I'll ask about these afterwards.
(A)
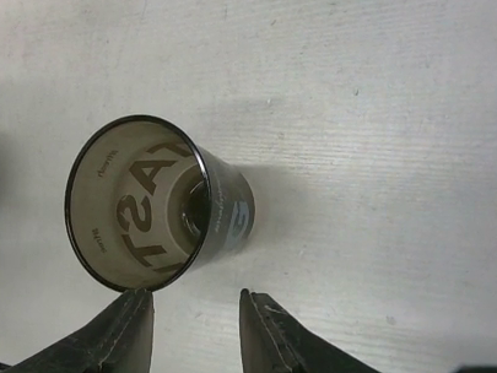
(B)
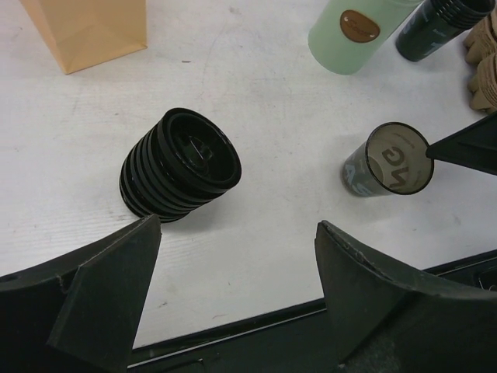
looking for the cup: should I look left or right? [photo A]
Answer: left
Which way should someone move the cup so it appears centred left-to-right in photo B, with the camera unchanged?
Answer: left
